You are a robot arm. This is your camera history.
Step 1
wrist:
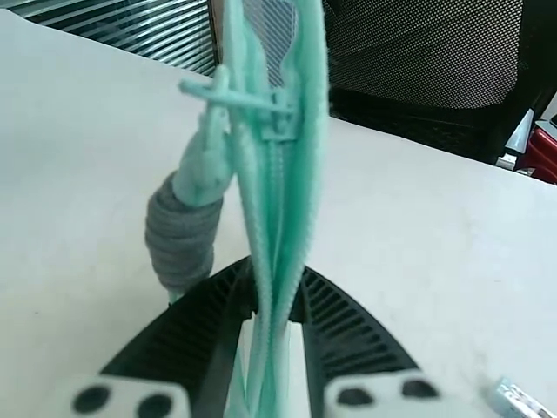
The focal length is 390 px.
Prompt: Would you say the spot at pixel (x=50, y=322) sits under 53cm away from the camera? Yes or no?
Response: yes

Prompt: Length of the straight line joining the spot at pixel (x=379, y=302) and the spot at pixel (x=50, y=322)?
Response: 22.7cm

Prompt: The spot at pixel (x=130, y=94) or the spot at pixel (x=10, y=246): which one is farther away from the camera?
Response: the spot at pixel (x=130, y=94)

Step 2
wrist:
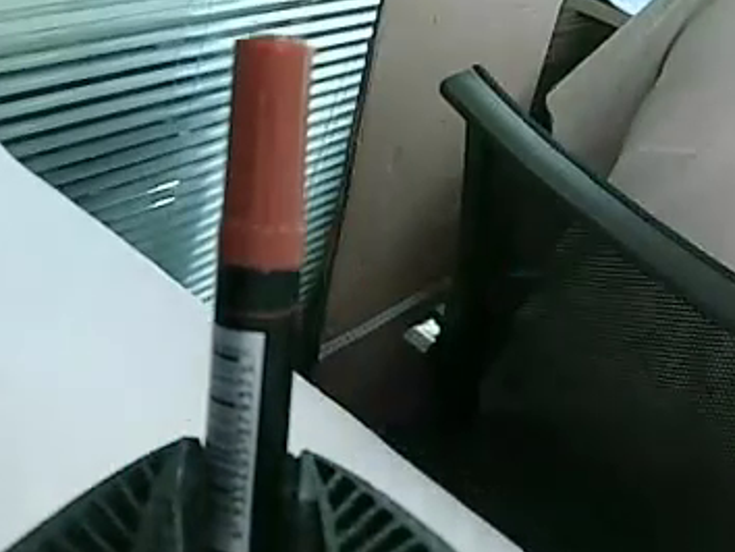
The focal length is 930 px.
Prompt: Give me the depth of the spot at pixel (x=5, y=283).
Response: 59.0cm

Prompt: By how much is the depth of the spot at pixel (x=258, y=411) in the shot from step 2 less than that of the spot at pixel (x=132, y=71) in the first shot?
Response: 35.7cm

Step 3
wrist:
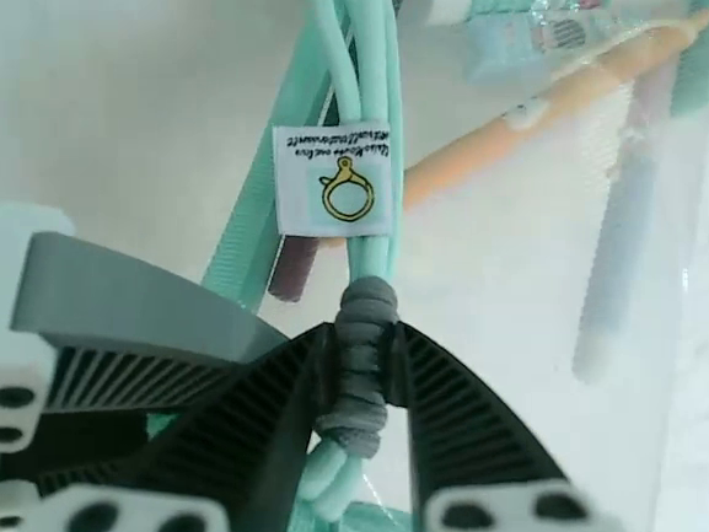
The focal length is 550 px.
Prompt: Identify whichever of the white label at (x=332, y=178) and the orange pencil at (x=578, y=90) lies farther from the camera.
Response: the orange pencil

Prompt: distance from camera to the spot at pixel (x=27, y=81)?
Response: 19.5cm

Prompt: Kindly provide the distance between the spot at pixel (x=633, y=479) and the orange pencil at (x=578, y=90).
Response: 19.3cm

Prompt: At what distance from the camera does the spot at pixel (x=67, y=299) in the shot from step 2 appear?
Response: 59.6cm

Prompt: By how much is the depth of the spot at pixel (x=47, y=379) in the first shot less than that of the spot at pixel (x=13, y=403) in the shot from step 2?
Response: 28.2cm

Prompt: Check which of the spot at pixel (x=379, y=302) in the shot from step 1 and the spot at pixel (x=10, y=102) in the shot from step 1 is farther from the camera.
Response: the spot at pixel (x=10, y=102) in the shot from step 1

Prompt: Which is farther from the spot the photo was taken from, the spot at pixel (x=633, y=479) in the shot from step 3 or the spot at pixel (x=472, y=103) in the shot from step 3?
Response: the spot at pixel (x=633, y=479) in the shot from step 3

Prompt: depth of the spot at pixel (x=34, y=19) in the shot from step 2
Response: 84.1cm

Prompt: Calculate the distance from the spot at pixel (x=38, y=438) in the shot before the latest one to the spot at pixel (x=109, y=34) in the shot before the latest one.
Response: 53.2cm

